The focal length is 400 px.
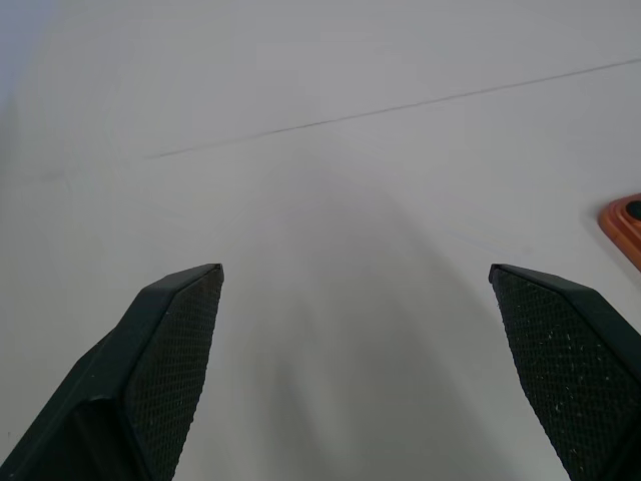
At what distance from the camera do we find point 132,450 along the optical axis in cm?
5.8

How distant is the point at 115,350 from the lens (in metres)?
0.06

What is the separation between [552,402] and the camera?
75 millimetres

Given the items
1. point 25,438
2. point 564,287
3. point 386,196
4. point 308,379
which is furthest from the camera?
point 386,196

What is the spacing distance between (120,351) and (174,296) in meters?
0.01

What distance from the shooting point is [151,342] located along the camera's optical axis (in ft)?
0.21

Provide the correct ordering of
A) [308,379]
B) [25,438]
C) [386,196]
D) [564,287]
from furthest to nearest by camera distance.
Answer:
1. [386,196]
2. [308,379]
3. [564,287]
4. [25,438]

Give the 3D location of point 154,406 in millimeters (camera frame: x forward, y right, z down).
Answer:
(63, -26, 26)

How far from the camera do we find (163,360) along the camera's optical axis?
66 mm

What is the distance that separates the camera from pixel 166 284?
80mm

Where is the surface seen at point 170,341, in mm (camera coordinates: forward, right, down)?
(69, -26, 18)

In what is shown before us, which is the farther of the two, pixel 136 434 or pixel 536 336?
pixel 536 336

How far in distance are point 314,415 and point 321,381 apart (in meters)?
0.01

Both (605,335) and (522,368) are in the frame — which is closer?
(605,335)

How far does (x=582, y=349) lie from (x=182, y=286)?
7.3 cm

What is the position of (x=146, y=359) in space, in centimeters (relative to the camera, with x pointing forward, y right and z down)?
(6.1, -2.7, 1.8)

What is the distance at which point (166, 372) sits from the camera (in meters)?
0.07

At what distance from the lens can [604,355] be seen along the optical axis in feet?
0.20

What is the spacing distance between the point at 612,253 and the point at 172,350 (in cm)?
21.2

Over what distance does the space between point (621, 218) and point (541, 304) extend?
0.15m

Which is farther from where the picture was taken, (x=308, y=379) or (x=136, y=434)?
(x=308, y=379)

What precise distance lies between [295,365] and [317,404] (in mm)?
19

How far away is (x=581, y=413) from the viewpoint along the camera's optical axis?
0.218 ft
